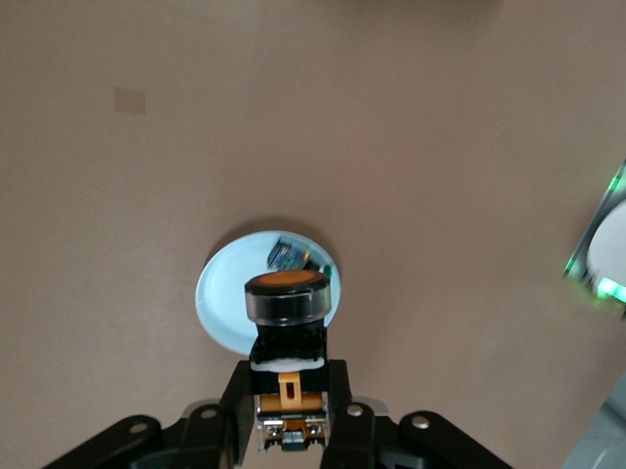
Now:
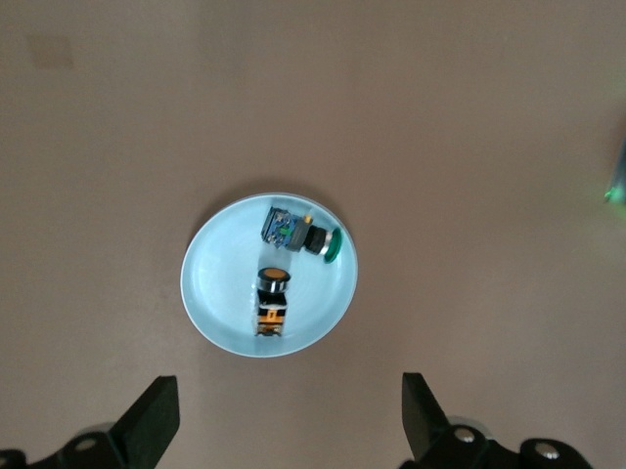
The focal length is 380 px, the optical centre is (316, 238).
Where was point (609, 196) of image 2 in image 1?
[568, 270]
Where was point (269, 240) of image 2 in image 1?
[273, 267]
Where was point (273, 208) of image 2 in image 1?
[280, 242]
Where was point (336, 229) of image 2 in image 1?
[327, 266]
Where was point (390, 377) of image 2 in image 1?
[352, 387]
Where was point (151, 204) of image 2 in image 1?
[184, 224]
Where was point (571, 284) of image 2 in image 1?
[521, 338]
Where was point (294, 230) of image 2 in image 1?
[294, 263]
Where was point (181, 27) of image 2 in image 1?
[232, 95]
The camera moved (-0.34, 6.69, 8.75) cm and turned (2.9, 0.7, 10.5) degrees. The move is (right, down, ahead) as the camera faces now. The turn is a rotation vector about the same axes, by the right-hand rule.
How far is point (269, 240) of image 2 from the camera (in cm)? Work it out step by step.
In image 1: (273, 267)
Lens distortion: small
With the camera's turn undone = (273, 267) rotated by (-2.9, -0.7, -10.5) degrees = (276, 294)
Disparity in y = 294 - 240 = 54 px
Pixels from centre = 294 - 238 = 56 px
Depth = (focal length * move down - pixels from centre * move ahead) / disparity = (380 * 6.69 - 56 * 8.75) / 54 = (2542.2 - 490) / 54 = 2052.2 / 54 = 38.0 cm
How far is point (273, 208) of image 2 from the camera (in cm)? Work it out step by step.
In image 1: (280, 242)
Lens distortion: small
With the camera's turn undone = (280, 242) rotated by (-2.9, -0.7, -10.5) degrees = (278, 268)
Disparity in y = 268 - 208 = 60 px
Pixels from centre = 268 - 238 = 30 px
Depth = (focal length * move down - pixels from centre * move ahead) / disparity = (380 * 6.69 - 30 * 8.75) / 60 = (2542.2 - 262.5) / 60 = 2279.7 / 60 = 38.0 cm
